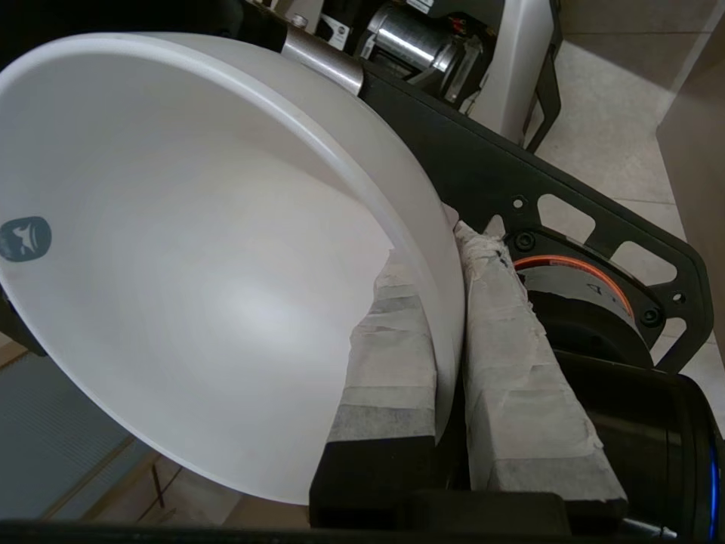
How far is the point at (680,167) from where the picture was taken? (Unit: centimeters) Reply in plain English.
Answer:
The point at (680,167) has a depth from the camera of 67.9 centimeters.
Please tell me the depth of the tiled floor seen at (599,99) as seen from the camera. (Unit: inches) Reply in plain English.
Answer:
The distance from the camera to the tiled floor seen at (599,99) is 37.1 inches.
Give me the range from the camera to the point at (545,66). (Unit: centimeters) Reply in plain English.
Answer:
The range from the camera to the point at (545,66) is 77.6 centimeters.
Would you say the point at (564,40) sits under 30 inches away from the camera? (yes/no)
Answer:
No
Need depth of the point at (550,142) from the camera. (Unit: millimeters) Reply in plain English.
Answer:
The estimated depth of the point at (550,142) from the camera is 1021 millimeters.
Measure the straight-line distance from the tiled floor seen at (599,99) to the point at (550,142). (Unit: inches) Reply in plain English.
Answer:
A string stretched from the tiled floor seen at (599,99) to the point at (550,142) would measure 5.0 inches.
